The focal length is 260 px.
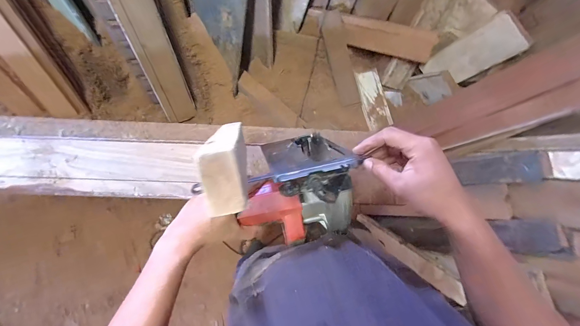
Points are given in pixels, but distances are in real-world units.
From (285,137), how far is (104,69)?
1.09 meters

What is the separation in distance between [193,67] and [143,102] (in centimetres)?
31.6

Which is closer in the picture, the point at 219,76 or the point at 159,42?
the point at 159,42

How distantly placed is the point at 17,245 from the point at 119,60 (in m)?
1.09

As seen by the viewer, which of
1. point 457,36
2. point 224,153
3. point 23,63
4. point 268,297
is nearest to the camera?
point 224,153

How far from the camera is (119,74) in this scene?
51.70 inches

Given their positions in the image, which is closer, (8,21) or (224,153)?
(224,153)

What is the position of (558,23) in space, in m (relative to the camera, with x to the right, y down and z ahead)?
(0.920, -0.481, 0.900)

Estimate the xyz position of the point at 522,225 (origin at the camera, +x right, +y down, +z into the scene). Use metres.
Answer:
(0.750, 0.203, 0.847)

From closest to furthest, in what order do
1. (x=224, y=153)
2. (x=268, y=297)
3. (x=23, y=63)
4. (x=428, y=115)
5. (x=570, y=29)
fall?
(x=224, y=153)
(x=268, y=297)
(x=570, y=29)
(x=23, y=63)
(x=428, y=115)

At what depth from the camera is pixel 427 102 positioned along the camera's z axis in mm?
1373

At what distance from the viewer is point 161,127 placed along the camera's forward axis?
2.379 feet

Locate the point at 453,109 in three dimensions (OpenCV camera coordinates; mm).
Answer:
(795, -259, 1274)

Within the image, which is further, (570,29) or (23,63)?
(23,63)

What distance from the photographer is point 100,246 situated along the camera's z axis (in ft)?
4.44

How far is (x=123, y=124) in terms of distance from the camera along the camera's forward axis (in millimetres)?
736

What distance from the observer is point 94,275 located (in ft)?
4.36

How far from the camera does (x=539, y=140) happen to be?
0.88m

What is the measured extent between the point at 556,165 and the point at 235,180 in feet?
3.34

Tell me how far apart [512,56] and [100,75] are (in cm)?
180.7

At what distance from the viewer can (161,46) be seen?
1042 millimetres

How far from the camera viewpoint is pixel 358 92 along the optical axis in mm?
1380

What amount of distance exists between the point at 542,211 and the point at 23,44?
188.3cm
